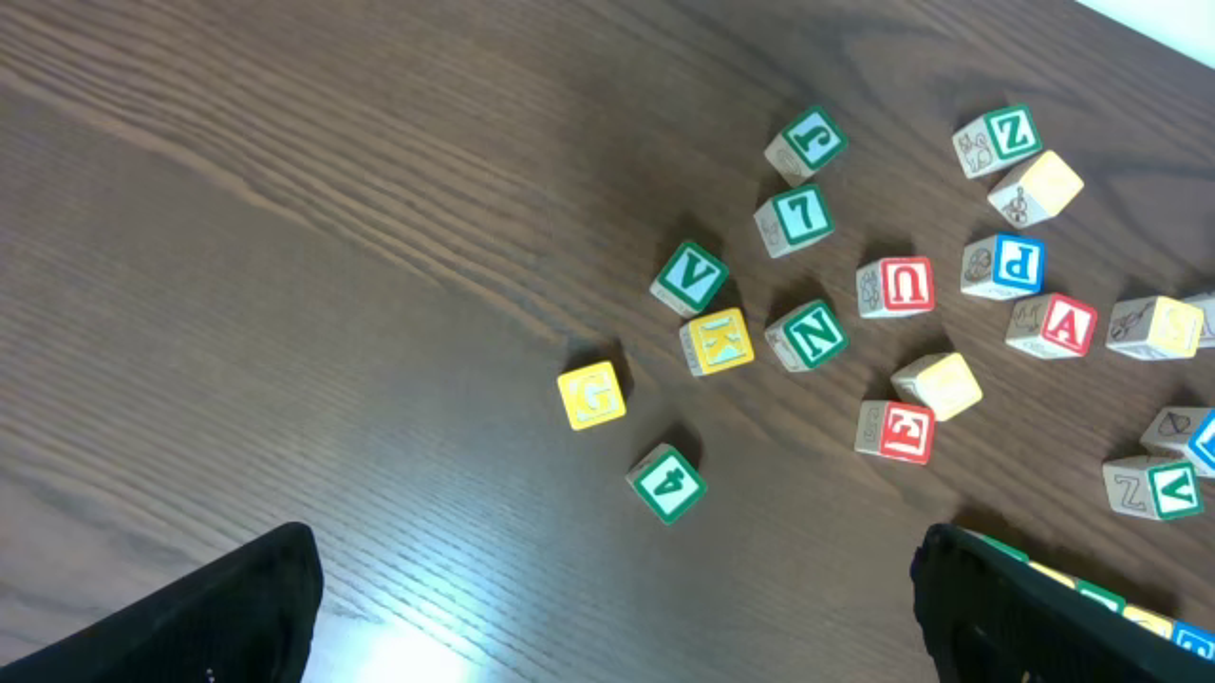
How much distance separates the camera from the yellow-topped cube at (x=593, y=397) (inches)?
13
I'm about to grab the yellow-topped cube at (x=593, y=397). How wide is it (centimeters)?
3
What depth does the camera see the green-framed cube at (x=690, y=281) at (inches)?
13
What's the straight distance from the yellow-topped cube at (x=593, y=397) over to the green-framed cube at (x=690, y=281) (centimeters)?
8
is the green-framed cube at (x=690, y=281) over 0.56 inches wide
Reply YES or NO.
YES.
